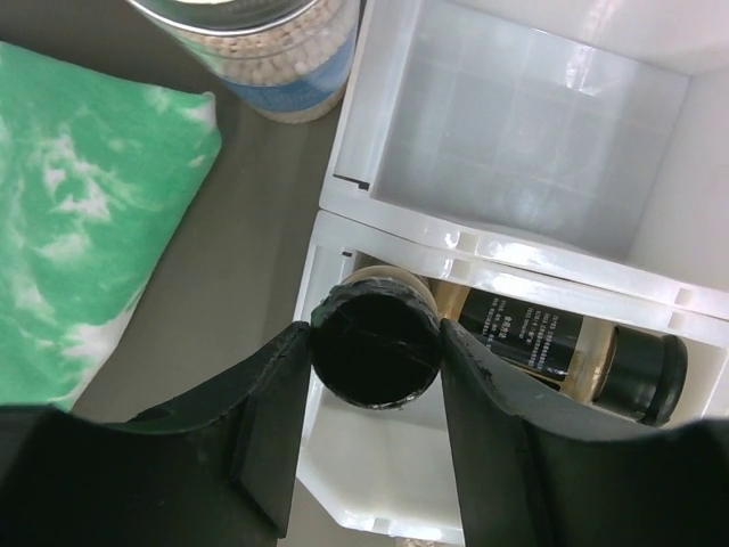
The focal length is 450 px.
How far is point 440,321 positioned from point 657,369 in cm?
10.0

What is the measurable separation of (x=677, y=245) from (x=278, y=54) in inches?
8.97

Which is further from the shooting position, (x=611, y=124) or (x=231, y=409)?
(x=611, y=124)

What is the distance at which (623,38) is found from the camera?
0.21 metres

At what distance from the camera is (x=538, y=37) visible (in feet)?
0.71

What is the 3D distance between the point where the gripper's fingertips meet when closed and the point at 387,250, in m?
0.04

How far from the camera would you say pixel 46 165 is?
17.6cm

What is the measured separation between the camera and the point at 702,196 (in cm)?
22.3

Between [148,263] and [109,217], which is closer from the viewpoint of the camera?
[109,217]

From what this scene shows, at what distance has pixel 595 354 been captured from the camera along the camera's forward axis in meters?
0.18

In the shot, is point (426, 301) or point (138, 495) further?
point (426, 301)

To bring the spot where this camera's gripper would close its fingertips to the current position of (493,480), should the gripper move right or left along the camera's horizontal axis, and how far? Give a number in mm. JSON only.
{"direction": "right", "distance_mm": 21}

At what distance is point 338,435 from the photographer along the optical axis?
0.733 feet

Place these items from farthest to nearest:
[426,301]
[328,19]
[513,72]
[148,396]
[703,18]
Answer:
[148,396] → [513,72] → [703,18] → [426,301] → [328,19]

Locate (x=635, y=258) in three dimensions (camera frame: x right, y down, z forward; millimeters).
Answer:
(147, -9, 245)

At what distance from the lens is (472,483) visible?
9.7 centimetres

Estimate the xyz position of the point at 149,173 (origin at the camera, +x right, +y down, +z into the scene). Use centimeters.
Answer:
(-8.6, -3.9, 17.3)

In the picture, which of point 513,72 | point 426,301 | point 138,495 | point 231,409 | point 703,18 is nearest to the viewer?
point 138,495

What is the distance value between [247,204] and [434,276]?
0.11 m

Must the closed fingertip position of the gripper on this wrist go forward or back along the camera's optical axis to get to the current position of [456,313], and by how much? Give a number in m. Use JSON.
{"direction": "forward", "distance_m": 0.055}

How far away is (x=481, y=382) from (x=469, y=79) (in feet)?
0.58

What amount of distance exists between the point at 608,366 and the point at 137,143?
0.677 ft

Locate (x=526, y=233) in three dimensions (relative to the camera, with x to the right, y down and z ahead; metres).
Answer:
(0.080, -0.021, 0.227)

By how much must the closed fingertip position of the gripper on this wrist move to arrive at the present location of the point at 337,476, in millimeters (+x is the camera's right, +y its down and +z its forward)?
(-16, 74, 54)

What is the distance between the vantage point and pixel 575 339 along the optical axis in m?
0.19

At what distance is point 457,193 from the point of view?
0.23m

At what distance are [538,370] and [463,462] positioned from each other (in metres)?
0.10
